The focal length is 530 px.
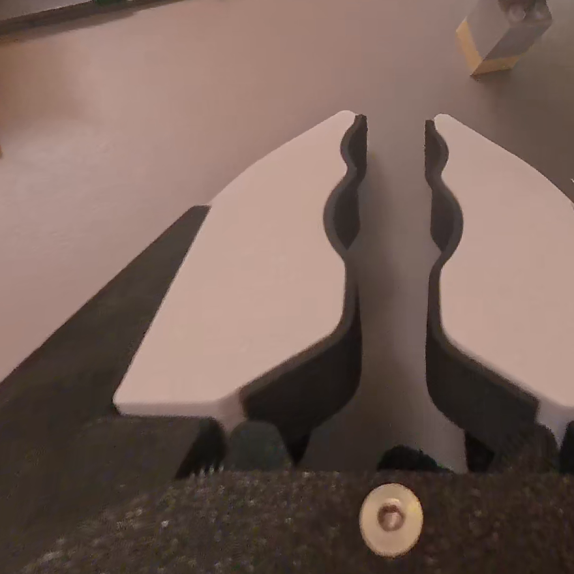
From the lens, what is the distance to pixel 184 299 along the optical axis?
0.272ft

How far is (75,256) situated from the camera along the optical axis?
0.474 feet

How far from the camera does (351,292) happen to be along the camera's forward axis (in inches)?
3.13

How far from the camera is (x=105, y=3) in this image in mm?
144

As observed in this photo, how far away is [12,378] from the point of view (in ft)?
0.254

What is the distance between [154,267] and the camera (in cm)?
8.8

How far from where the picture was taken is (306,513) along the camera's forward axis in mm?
57

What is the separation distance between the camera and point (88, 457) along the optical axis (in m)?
0.069
